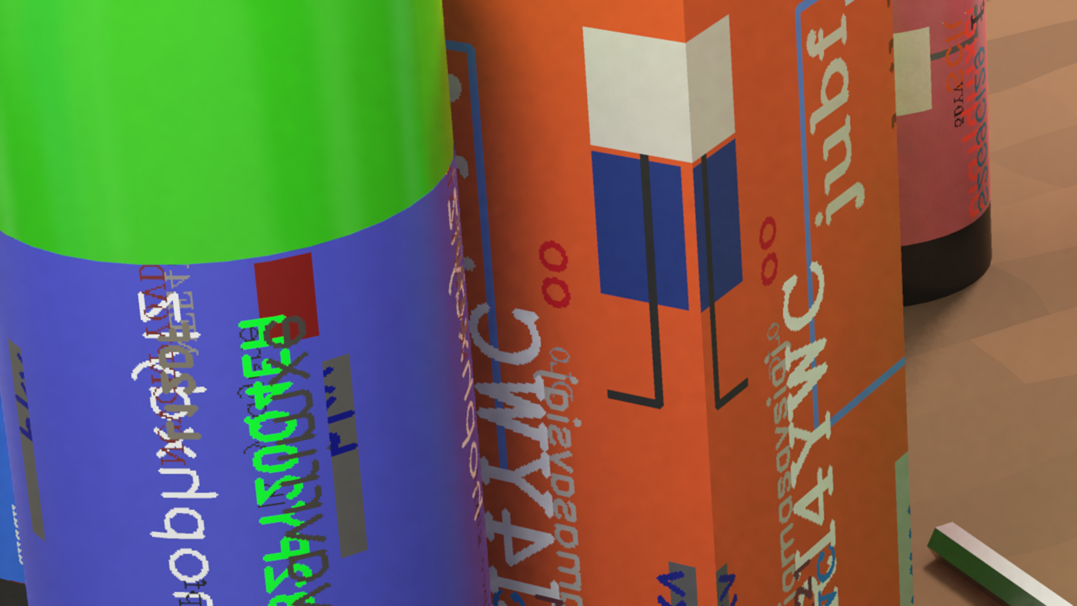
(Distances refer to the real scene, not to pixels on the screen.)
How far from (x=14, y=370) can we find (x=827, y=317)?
0.15 m

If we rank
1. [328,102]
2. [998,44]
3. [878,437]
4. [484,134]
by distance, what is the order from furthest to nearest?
[998,44] > [878,437] > [484,134] > [328,102]

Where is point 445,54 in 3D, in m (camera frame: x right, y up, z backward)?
(-0.015, 0.039, -0.681)

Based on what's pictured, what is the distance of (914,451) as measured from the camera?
3.008ft

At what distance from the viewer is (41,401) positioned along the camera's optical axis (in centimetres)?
68.0

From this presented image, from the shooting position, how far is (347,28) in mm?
651

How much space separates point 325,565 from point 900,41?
0.31 metres

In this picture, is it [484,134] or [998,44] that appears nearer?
[484,134]

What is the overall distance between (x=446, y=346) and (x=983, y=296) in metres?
0.32

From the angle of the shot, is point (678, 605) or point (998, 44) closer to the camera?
point (678, 605)

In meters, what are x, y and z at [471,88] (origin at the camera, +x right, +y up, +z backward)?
(-0.011, 0.035, -0.718)

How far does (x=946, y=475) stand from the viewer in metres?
0.91

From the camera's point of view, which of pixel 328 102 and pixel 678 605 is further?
pixel 678 605

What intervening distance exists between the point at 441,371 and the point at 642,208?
1.82 inches

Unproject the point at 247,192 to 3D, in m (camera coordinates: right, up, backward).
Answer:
(-0.044, 0.016, -0.653)

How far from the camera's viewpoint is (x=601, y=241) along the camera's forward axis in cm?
71.6

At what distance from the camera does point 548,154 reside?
0.71 m

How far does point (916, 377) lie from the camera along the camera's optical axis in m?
0.95

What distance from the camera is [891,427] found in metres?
0.78

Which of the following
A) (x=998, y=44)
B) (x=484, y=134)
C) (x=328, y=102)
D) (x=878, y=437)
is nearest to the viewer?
(x=328, y=102)

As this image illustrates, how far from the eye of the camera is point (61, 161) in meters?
0.66

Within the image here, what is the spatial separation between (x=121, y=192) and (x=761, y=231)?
0.397 feet

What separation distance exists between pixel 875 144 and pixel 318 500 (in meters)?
0.13
